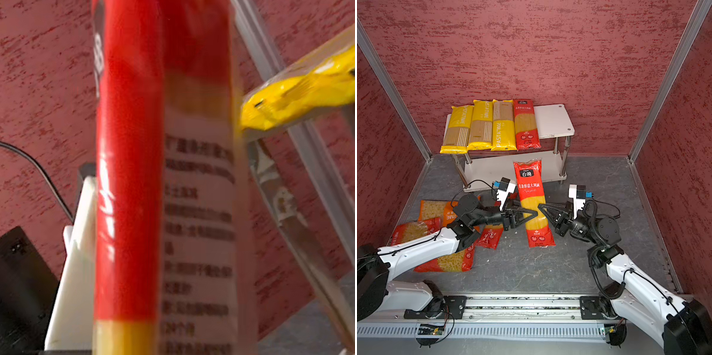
### Give me the range from the camera to the red spaghetti bag at 127,97. Give it in cm. Roughly is fine.
It's roughly 8 centimeters from the lens.

### Pixel 51,124 and pixel 283,300: which of them is farther from the lens?
pixel 283,300

### Pixel 49,101 — depth, in cm? Roughly is fine.
Roughly 75 centimeters from the viewpoint.

